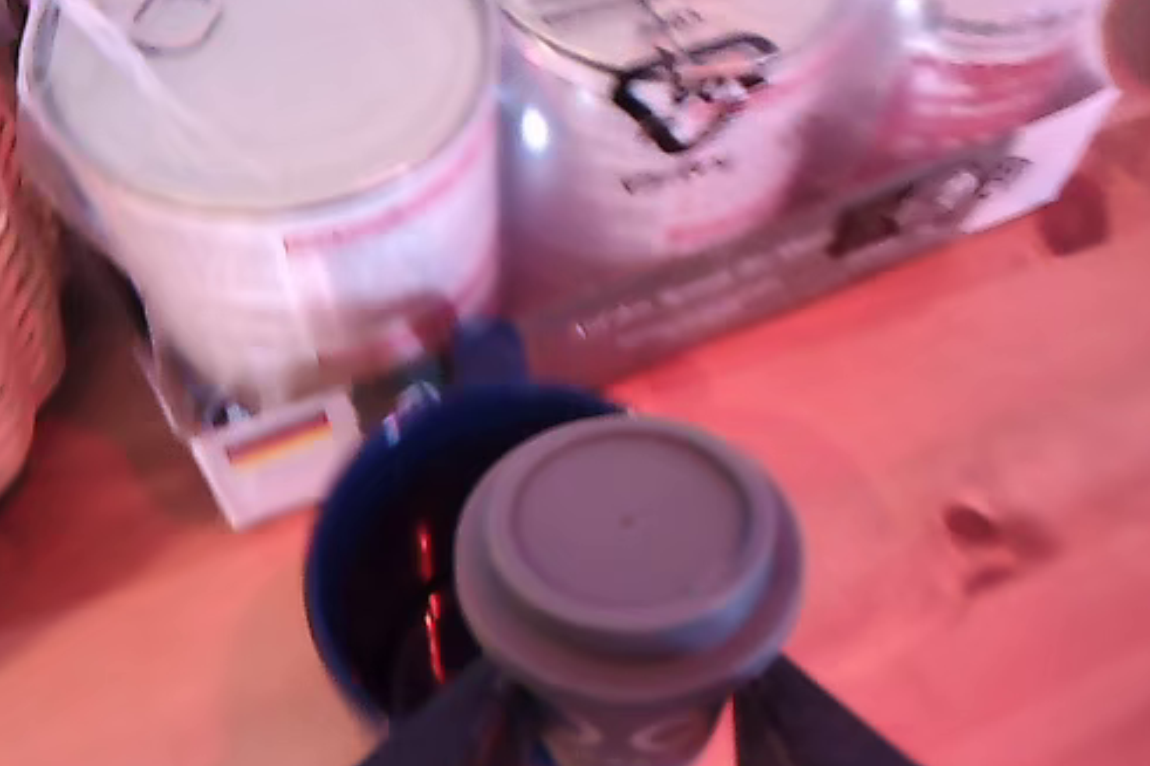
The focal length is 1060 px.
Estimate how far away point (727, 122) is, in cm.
25.6
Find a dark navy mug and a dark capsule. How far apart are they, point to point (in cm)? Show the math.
Dark navy mug: at (392, 565), depth: about 25.0 cm
Dark capsule: at (628, 539), depth: about 10.7 cm
Gap in the image plane: about 5.3 cm
Depth gap = 25.0 - 10.7 = 14.3 cm
Distance = sqrt(gap in the image plane^2 + depth gap^2) = sqrt(5.3^2 + 14.3^2) = 15.3 cm
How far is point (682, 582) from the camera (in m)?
0.10
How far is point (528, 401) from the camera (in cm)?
22.6
